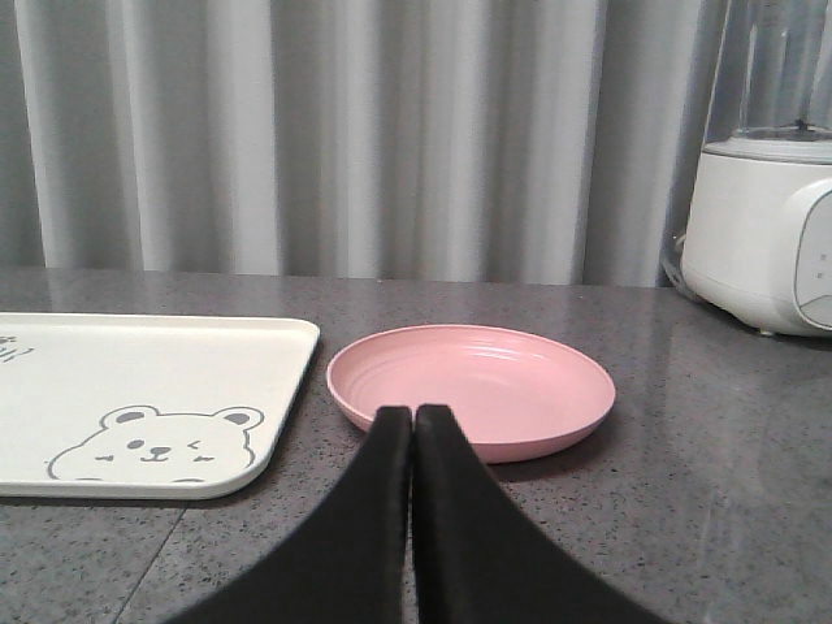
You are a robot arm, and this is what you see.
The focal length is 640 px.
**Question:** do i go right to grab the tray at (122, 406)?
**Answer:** no

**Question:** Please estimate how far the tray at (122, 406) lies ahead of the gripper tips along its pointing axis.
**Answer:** Approximately 28.6 cm.

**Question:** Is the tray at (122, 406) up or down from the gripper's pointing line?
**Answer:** Down.

